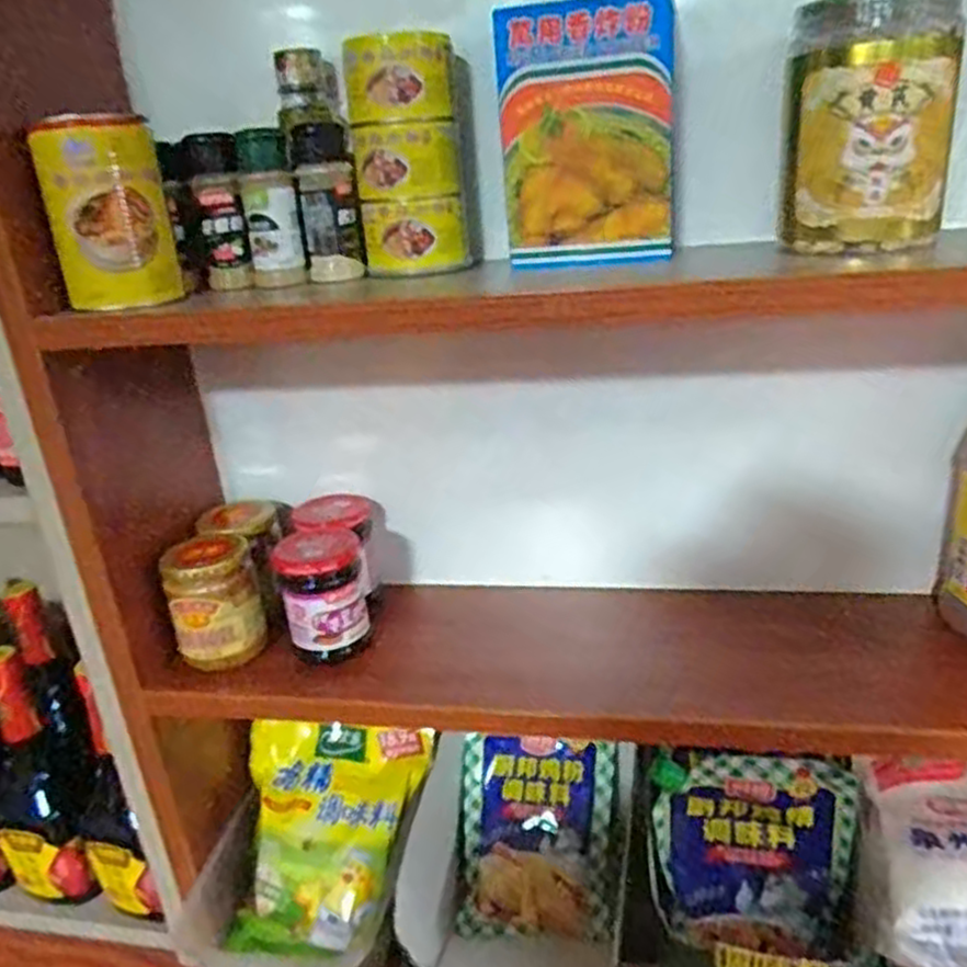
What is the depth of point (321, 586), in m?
0.588
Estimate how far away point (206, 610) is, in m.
0.585
